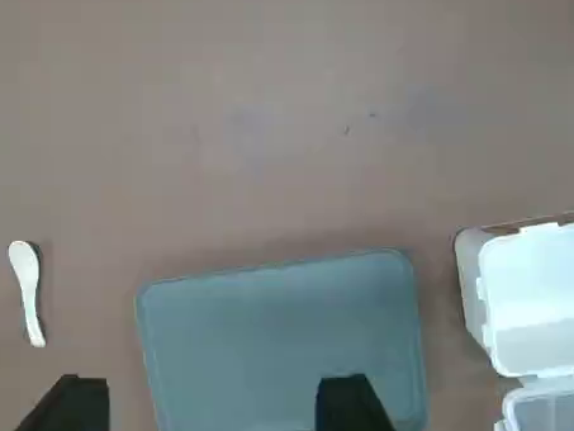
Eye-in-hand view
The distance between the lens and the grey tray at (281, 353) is 62.2 centimetres.
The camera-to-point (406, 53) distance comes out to 58.6 centimetres.
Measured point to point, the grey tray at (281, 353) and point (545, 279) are 33.1 centimetres apart.
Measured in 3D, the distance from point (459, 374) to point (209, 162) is 41.1 centimetres.
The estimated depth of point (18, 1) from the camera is 58.4 centimetres.
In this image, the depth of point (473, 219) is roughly 60.6 centimetres.
